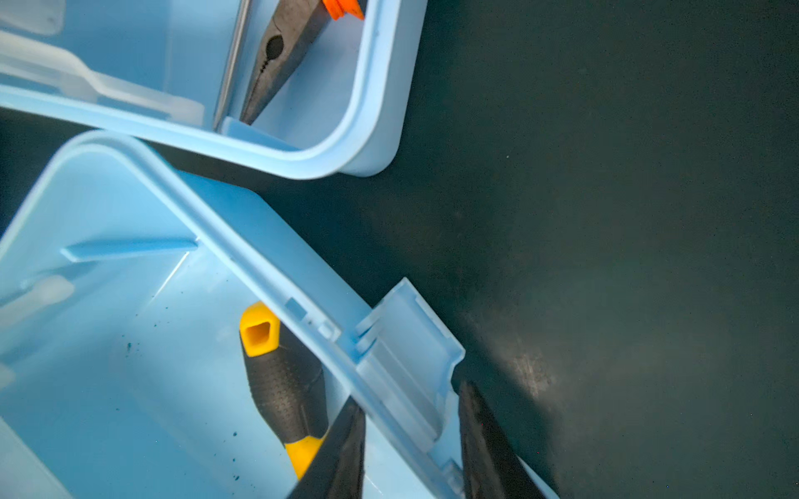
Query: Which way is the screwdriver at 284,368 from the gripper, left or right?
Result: From what I can see, left.
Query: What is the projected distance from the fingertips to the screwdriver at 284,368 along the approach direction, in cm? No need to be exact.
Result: Around 3 centimetres forward.
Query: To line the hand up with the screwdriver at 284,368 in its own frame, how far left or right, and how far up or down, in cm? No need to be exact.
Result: Move the gripper 6 centimetres left and 2 centimetres down.
